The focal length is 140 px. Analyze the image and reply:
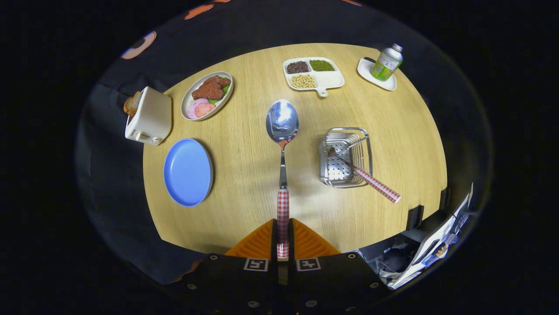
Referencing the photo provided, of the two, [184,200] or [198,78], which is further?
[198,78]

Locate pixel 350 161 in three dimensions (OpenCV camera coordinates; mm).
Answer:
(148, -5, 294)

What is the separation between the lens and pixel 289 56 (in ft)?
1.142

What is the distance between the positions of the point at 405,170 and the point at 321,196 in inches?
9.56

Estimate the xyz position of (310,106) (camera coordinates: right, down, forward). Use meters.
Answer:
(0.066, -0.158, 0.317)

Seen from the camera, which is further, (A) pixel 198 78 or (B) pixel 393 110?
(A) pixel 198 78

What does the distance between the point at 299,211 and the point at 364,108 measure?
331mm

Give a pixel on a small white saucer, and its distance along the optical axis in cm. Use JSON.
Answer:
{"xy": [364, 70], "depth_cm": 30.5}

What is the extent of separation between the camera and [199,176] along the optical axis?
33.6 centimetres

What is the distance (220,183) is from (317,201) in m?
0.240

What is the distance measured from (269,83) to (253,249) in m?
0.417

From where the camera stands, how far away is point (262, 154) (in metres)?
0.325

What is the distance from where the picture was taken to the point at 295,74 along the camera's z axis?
31.9 centimetres

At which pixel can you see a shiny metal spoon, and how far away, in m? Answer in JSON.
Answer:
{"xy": [282, 131], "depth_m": 0.165}

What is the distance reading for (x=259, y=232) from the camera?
0.109 metres

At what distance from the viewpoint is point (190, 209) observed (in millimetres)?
341

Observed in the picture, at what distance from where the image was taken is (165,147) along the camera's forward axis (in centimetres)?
38.0

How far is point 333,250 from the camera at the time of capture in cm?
7.6
